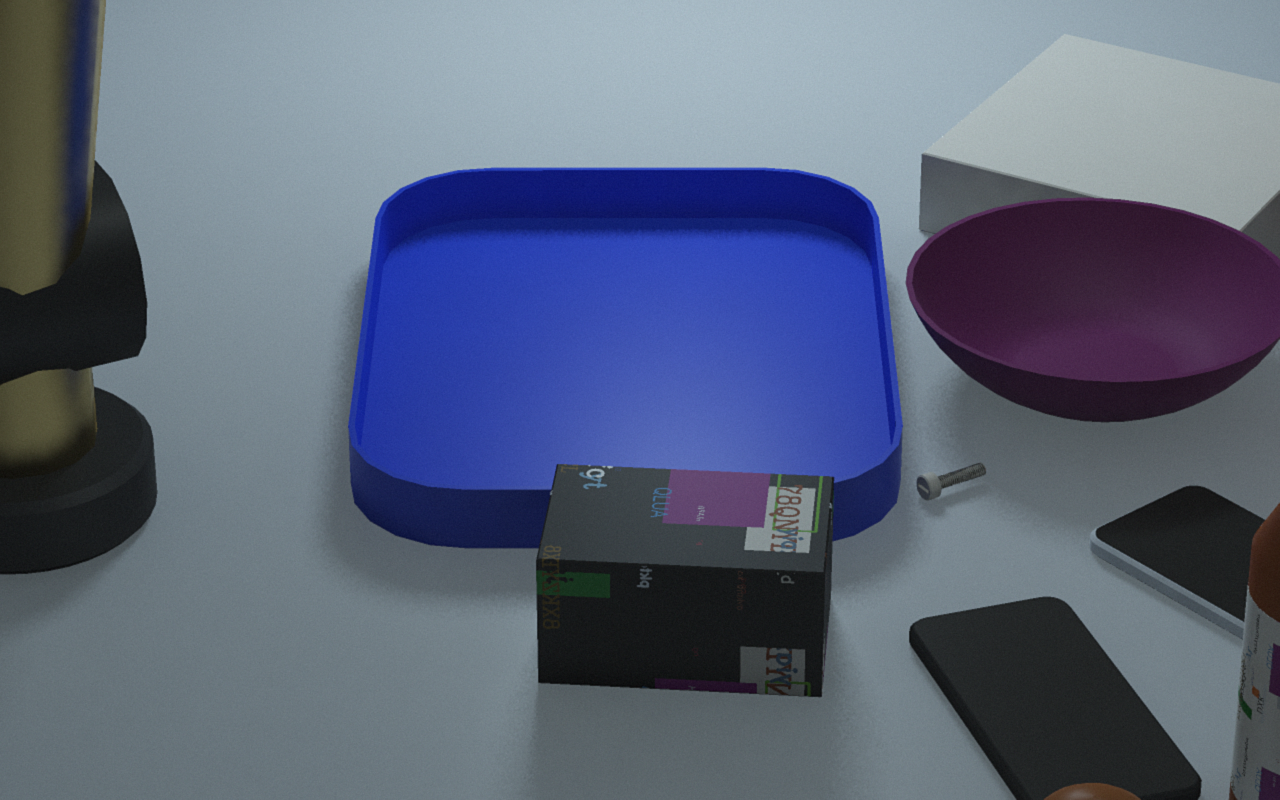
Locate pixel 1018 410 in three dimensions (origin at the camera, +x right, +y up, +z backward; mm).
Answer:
(170, -5, -1746)

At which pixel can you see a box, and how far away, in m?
(685, 580), 1.525 m

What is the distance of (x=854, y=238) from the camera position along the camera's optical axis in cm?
187.9

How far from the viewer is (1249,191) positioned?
1.840 metres

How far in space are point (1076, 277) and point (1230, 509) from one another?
0.199 meters

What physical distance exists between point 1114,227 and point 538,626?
0.420 meters

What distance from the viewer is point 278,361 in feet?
5.858

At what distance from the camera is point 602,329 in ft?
5.922

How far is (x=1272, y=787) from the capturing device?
4.727 feet

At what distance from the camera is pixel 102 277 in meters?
1.592

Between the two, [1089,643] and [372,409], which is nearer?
[1089,643]

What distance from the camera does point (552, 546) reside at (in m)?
1.535

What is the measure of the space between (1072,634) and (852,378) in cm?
23.3

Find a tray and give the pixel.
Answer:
(618, 342)

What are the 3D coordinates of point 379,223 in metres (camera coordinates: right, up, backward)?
(-0.123, 0.083, -1.841)

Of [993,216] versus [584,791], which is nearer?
[584,791]

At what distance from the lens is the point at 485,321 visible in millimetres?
1812

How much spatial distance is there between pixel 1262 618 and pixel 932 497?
0.280 meters

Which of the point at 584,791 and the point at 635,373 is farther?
the point at 635,373
